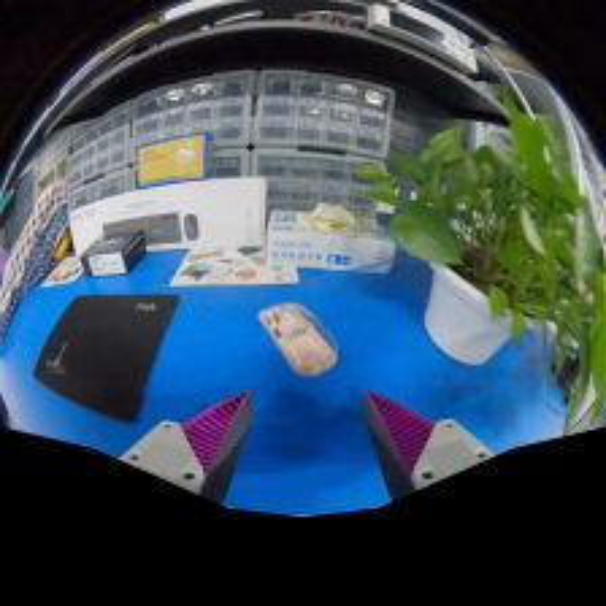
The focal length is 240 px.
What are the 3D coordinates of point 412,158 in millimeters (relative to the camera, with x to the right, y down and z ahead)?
(154, -203, 262)

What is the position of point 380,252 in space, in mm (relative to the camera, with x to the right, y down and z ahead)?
(134, -86, 393)

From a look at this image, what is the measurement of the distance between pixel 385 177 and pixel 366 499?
1.104ft

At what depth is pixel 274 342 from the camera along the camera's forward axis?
0.877 feet

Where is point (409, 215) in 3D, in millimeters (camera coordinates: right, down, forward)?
(106, -87, 207)

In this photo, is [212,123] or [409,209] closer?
[409,209]

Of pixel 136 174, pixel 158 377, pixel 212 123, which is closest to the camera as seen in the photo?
pixel 158 377

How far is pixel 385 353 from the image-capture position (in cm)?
26.6

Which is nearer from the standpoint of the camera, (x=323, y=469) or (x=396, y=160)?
(x=323, y=469)

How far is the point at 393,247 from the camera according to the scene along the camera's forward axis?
1.273 feet

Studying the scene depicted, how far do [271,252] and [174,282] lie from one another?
170 mm

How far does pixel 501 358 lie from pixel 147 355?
48.9 cm

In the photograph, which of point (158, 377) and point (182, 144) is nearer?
point (158, 377)

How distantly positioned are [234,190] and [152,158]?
18.7 cm

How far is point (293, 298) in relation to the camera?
337 millimetres

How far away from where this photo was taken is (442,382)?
0.230m

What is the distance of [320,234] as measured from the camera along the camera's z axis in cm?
37.1

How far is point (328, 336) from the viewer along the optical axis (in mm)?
280

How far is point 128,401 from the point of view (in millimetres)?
173

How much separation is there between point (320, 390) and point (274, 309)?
0.409 ft

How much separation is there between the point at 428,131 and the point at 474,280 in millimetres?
585

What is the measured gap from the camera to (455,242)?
192 mm

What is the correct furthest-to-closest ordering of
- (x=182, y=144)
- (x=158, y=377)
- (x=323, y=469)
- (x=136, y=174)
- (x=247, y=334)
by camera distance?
(x=136, y=174)
(x=182, y=144)
(x=247, y=334)
(x=158, y=377)
(x=323, y=469)
